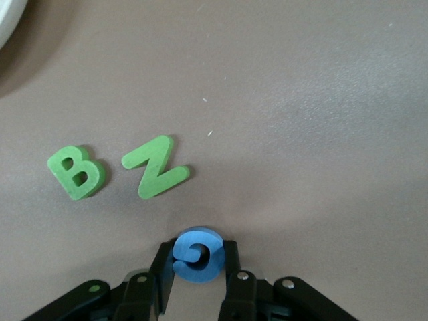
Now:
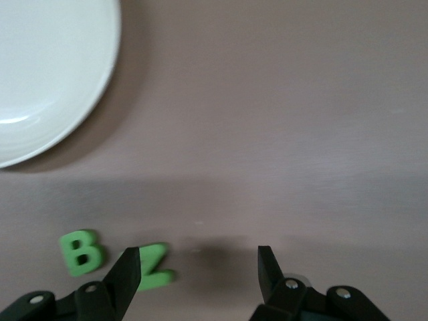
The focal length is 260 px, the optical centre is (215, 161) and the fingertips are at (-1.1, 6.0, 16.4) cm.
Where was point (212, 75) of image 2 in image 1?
out of view
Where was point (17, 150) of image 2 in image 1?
out of view
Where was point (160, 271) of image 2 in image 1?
[173, 167]
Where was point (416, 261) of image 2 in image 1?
out of view
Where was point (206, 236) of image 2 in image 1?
[217, 112]
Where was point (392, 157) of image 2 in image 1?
out of view
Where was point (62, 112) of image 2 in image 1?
out of view
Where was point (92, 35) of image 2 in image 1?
out of view
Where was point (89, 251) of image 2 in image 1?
[84, 167]
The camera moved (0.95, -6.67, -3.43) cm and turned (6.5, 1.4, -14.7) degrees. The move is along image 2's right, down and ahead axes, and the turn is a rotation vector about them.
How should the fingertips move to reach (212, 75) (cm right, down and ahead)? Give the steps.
Same point in image 1: out of view, so can't triangulate
Estimated depth ≈ 20.3 cm
Right of the camera = (x - centre x) · depth / focal length = (212 - 215) · 20.3 / 260 = -0.2 cm
Down from the camera = (y - centre y) · depth / focal length = (75 - 161) · 20.3 / 260 = -6.7 cm
Offset = (right, down, depth) - fingertips = (-0.2, -6.7, 20.3) - (-1.1, 6.0, 16.4) = (0.9, -12.7, 3.9) cm
Between the fingers? no
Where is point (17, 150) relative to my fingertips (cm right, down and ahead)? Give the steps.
Same point in image 1: out of view, so can't triangulate
Estimated depth ≈ 19.1 cm
Right of the camera ≈ -14.8 cm
Down from the camera ≈ -0.8 cm
Offset = (right, down, depth) - fingertips = (-14.8, -0.8, 19.1) - (-1.1, 6.0, 16.4) = (-13.7, -6.8, 2.7) cm
Between the fingers? no
